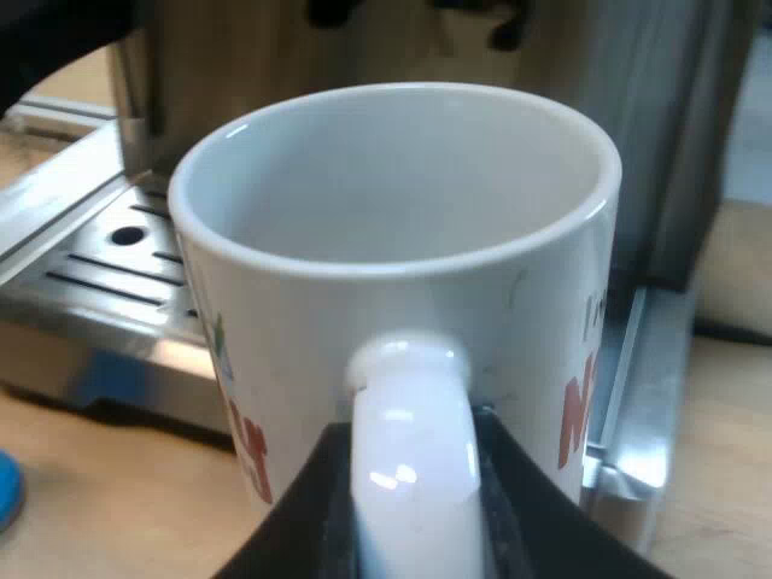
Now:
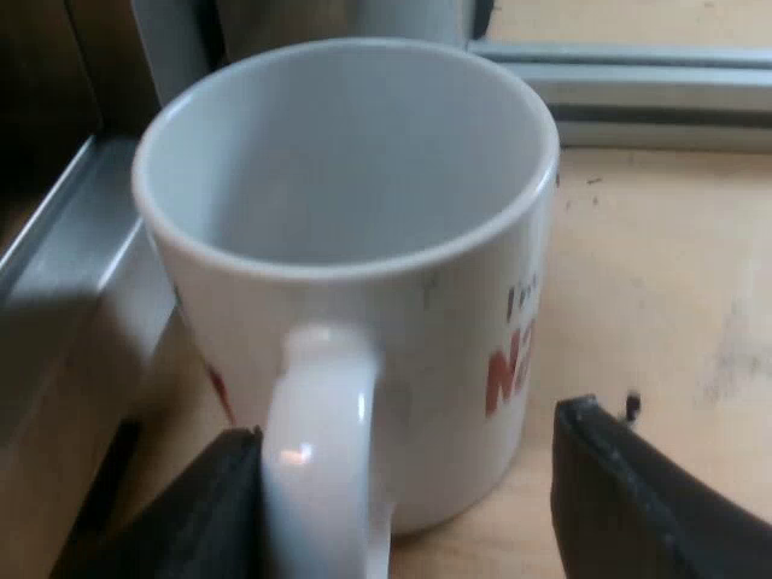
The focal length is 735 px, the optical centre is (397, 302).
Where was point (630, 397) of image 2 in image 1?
out of view
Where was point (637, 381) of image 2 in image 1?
out of view
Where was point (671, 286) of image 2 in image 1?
out of view
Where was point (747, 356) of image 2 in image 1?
out of view
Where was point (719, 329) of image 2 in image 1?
out of view
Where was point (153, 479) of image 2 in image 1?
[675, 520]
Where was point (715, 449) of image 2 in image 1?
out of view
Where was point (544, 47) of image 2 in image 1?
out of view
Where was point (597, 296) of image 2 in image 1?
out of view
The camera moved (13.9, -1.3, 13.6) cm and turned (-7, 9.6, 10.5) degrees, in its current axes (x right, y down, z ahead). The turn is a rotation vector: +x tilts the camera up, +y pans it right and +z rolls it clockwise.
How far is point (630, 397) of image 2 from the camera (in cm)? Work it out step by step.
In image 1: out of view, so can't triangulate
Estimated depth ≈ 21.2 cm
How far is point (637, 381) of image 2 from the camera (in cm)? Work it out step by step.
In image 1: out of view, so can't triangulate
Estimated depth ≈ 21.6 cm
